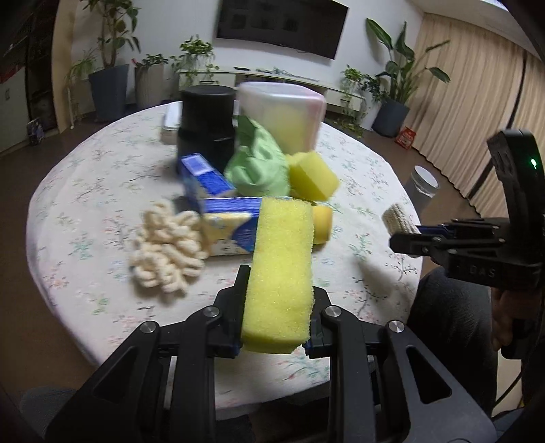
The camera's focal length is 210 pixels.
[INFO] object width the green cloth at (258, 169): 54 millimeters.
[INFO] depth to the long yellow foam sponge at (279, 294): 73 millimeters.
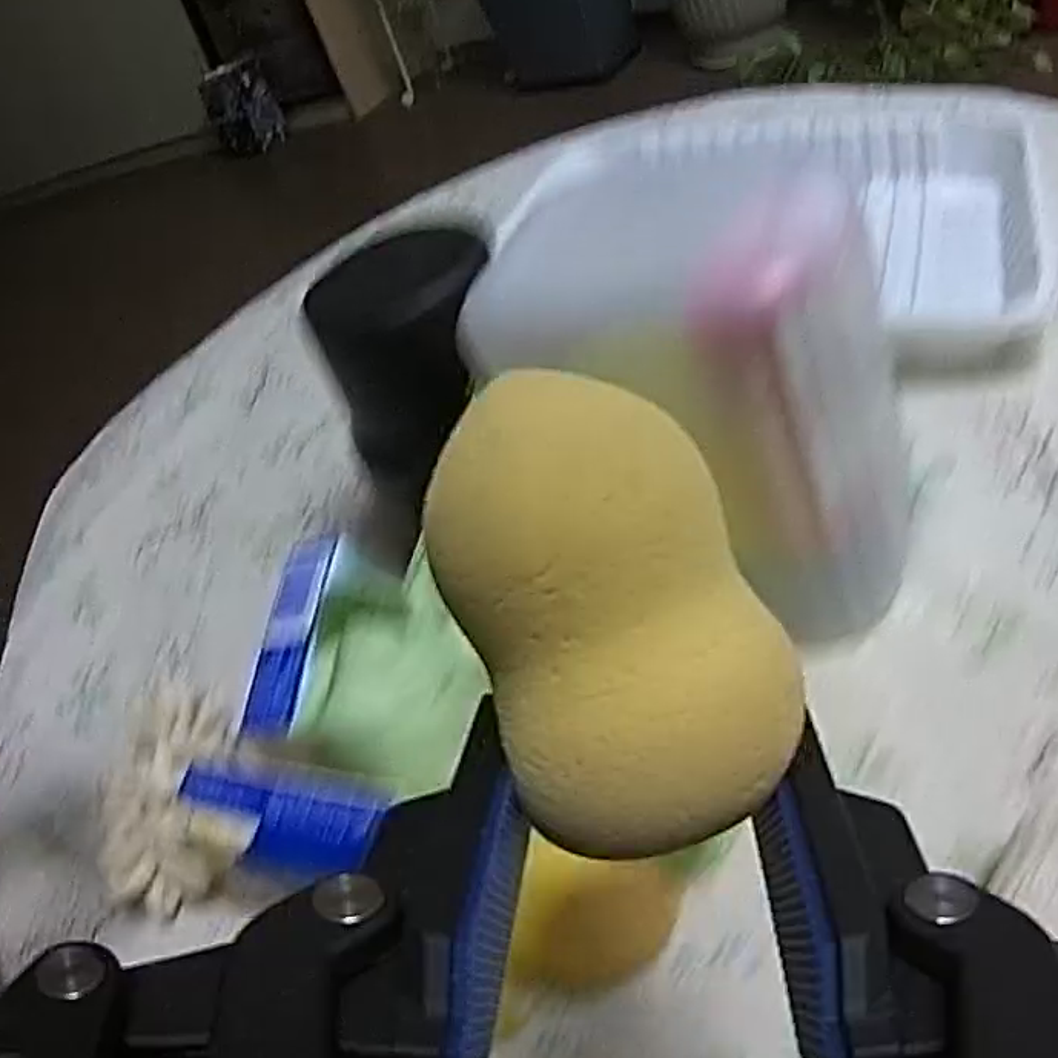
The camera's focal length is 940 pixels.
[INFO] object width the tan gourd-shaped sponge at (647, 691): 30 millimeters.
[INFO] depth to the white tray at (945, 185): 464 millimeters.
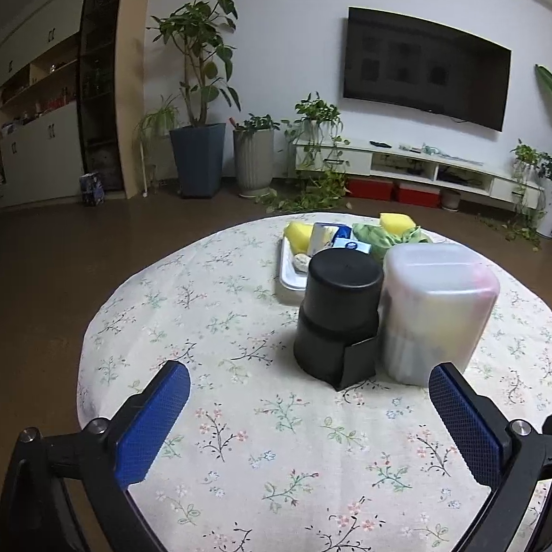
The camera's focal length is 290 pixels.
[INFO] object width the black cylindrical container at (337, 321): 75 millimeters.
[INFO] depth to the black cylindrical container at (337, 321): 250 millimeters.
